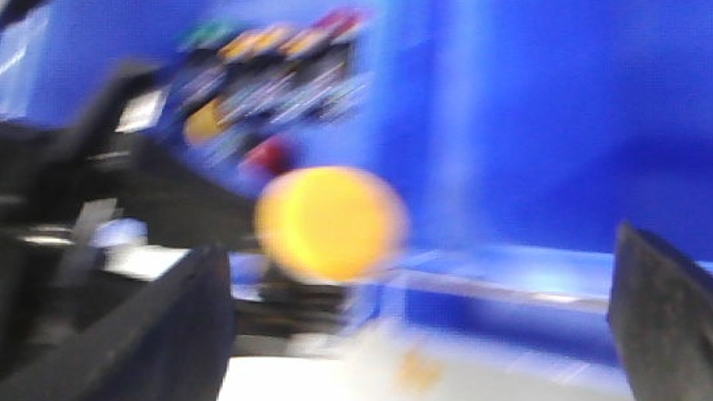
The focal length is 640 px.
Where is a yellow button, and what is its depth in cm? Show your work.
Pixel: (331, 222)
Edge pixels: (331, 168), (331, 280)
Size in pixels = 280 - 168 = 112 px
Actual size ≈ 3.2 cm
Depth = focal length * actual size / size in pixels = 640 * 3.2 / 112 = 18.3 cm
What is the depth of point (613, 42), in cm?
34.7
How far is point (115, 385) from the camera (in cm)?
7.6
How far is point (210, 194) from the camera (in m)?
0.200
